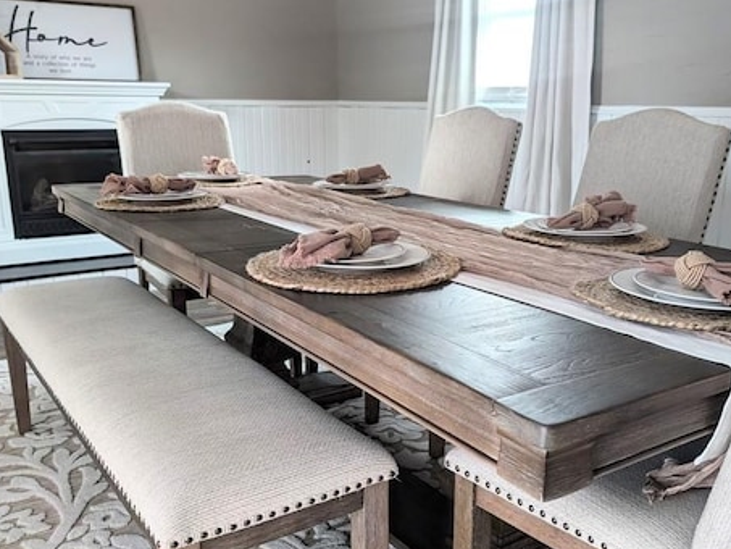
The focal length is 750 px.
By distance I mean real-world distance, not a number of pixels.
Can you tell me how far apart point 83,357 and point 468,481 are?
2.99 feet

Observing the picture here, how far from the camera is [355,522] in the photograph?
1.30 metres

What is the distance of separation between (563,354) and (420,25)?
3918mm

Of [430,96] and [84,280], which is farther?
[430,96]

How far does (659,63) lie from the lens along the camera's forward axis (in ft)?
10.2

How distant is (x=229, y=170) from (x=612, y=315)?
1.80 m

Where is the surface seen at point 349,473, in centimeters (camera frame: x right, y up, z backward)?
(-3, -33, -124)

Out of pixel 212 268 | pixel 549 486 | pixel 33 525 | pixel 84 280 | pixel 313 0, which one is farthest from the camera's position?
pixel 313 0

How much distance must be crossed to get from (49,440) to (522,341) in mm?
1876

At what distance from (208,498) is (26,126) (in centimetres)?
360

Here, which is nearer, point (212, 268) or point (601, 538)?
point (601, 538)

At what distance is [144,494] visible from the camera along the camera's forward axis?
1.16 metres

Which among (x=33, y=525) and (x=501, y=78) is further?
(x=501, y=78)

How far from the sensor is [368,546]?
1.30 m

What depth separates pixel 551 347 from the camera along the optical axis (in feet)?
3.26

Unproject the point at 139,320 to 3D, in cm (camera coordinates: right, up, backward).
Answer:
(-57, -12, -190)

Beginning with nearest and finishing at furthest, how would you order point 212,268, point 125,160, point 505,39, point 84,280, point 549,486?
point 549,486 → point 212,268 → point 84,280 → point 125,160 → point 505,39

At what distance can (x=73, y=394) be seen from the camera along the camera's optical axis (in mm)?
1540

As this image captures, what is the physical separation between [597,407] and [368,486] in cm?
58

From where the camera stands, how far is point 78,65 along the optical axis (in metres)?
4.50

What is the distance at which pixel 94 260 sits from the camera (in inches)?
172

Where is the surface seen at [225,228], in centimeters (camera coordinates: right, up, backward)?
(-34, 11, -182)

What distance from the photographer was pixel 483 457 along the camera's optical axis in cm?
87
